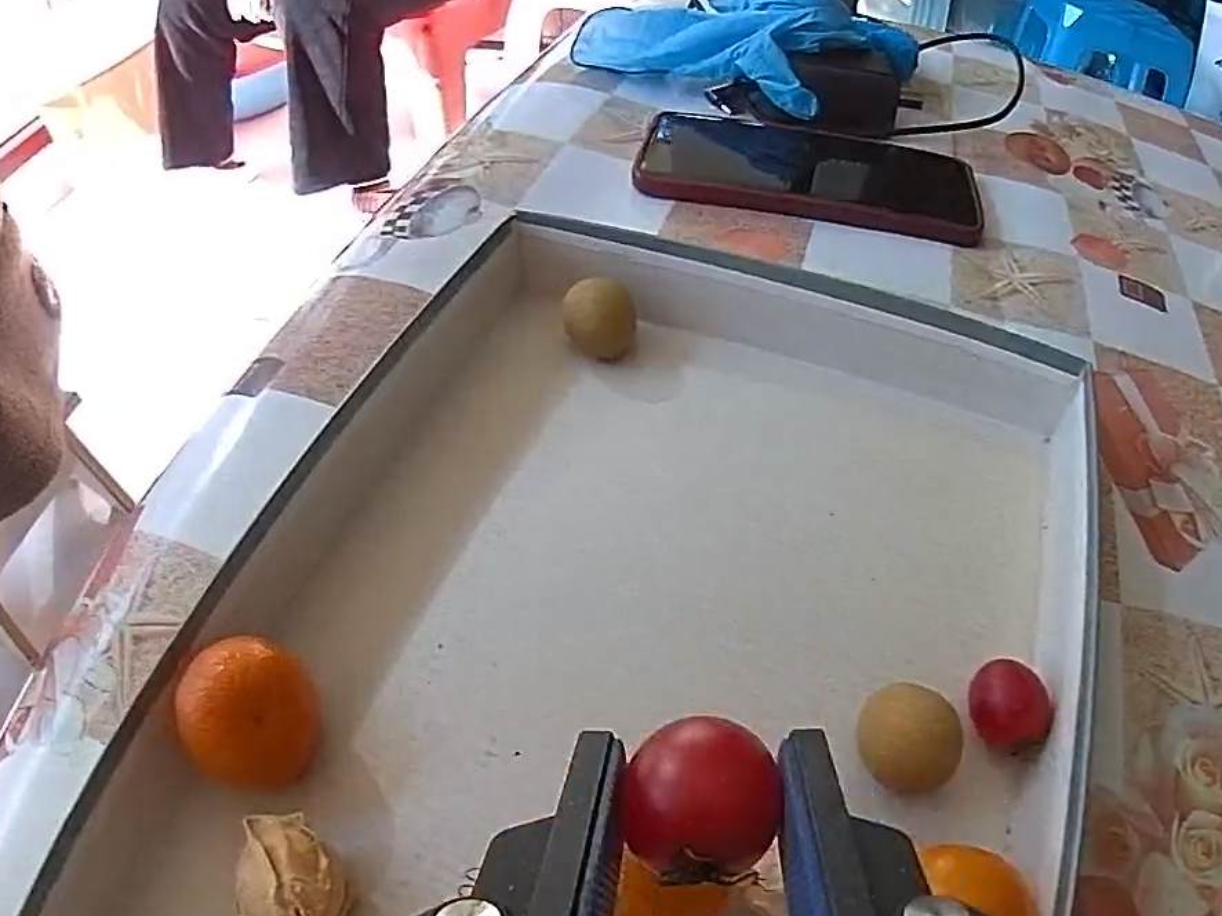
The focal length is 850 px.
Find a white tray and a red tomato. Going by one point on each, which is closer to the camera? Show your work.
White tray: at (1075, 570), depth ≈ 21.3 cm
Red tomato: at (698, 796), depth ≈ 11.1 cm
Compare the depths: 11.1 < 21.3
Closer to the camera: red tomato
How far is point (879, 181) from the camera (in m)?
0.363
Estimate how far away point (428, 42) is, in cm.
121.2
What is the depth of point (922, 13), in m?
1.353
